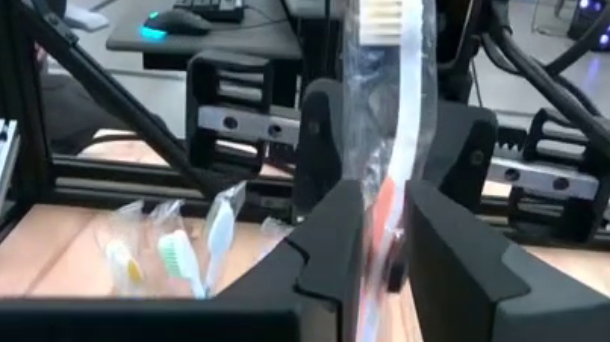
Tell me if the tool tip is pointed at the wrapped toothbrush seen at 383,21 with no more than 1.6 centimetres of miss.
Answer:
No.
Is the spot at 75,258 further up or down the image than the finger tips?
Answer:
Down.
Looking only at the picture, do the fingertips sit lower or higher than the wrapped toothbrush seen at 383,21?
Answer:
Lower.
